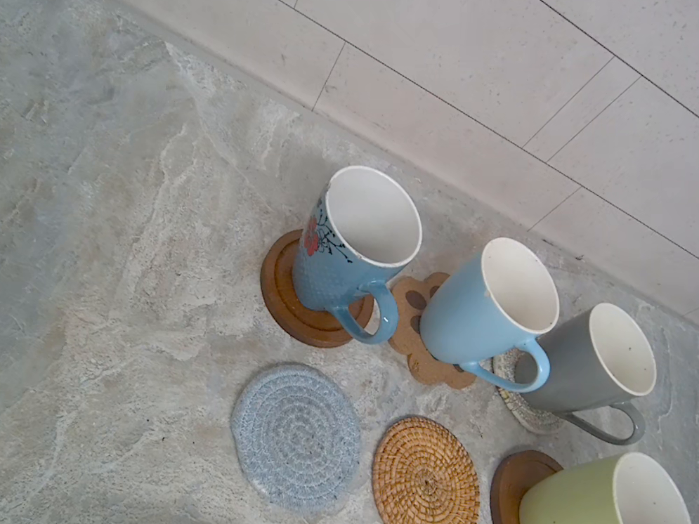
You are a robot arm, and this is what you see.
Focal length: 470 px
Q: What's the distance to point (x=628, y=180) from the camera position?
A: Approximately 604 mm.
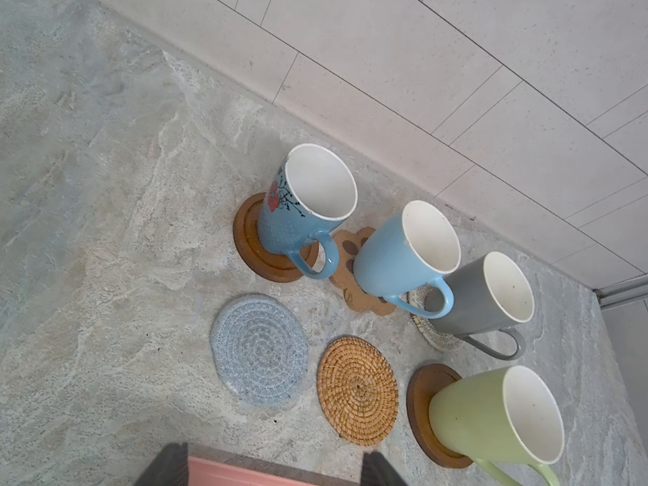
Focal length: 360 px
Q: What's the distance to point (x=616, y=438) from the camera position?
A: Approximately 637 mm.
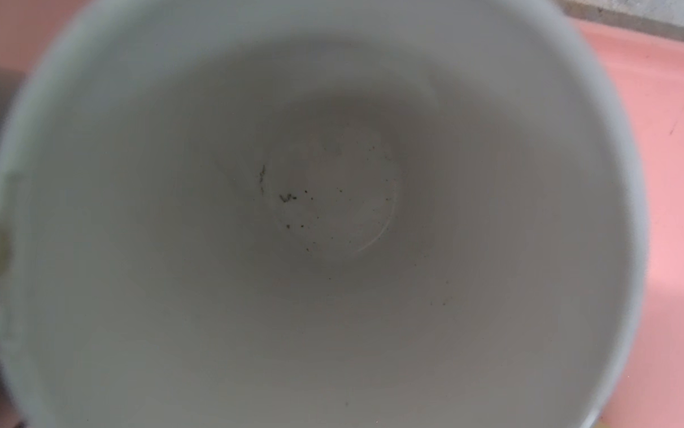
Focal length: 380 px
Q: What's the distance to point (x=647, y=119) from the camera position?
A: Approximately 147 mm.
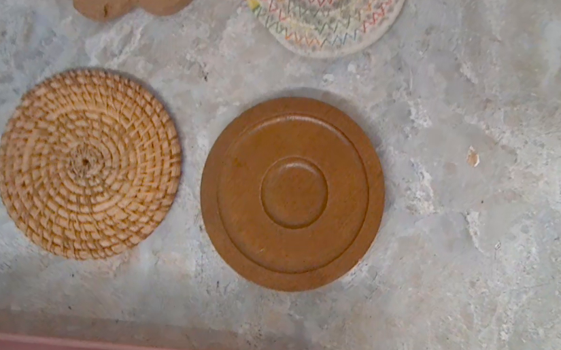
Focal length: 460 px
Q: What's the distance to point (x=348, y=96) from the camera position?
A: Approximately 293 mm.
